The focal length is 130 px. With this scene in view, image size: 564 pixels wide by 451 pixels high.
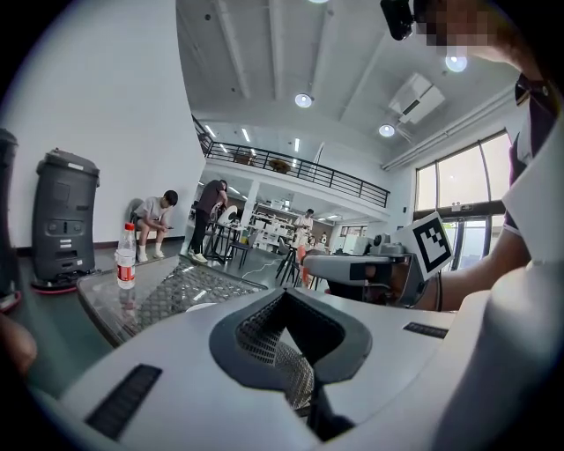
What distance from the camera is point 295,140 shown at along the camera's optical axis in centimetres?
566.1

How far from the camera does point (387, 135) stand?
3071 mm

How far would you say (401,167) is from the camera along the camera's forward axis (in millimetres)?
3877

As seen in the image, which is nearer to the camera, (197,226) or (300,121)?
(197,226)

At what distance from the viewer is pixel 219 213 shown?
7.096 feet

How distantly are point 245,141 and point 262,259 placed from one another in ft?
22.47

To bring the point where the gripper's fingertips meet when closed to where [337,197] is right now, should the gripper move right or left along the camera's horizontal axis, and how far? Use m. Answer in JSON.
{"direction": "right", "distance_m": 1.892}

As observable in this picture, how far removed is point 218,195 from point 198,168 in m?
1.19

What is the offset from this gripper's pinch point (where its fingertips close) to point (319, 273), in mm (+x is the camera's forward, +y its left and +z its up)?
(32, -34, -2)

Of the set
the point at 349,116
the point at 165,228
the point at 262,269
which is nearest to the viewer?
the point at 165,228

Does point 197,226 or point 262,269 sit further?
point 262,269

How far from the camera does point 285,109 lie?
4.44 metres

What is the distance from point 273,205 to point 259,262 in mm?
2195

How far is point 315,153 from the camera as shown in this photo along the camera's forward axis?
6.07m

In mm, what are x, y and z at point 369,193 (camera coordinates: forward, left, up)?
(4532, -3366, 1196)

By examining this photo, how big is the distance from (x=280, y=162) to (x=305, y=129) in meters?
1.77

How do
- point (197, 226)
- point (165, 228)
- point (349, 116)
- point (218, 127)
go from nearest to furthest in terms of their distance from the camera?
point (165, 228) < point (197, 226) < point (349, 116) < point (218, 127)

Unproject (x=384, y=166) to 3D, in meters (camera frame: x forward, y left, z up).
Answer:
(4.377, -4.160, 2.377)

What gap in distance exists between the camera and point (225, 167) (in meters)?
4.43

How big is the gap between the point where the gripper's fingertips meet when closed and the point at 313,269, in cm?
4.5

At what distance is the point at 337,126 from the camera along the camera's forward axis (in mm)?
4472

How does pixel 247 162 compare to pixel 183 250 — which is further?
pixel 247 162

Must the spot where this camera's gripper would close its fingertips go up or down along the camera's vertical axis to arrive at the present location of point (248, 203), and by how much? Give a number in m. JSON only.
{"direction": "up", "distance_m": 0.725}

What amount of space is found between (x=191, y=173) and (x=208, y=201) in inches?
41.83

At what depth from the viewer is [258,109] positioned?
14.721ft

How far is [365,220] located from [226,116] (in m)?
7.83

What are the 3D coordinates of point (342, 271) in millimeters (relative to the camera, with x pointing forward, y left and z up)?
(133, -65, -52)
